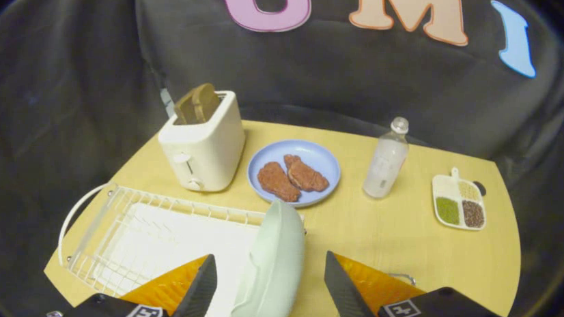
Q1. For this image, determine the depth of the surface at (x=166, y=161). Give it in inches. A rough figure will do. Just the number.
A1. 22

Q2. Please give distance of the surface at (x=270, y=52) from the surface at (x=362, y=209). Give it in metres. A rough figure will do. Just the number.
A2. 0.56

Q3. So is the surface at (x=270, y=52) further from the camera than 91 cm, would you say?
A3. No.

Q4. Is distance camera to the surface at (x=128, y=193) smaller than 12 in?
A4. No.

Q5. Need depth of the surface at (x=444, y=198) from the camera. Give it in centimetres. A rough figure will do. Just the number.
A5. 39

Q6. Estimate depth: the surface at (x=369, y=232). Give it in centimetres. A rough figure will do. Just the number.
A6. 37

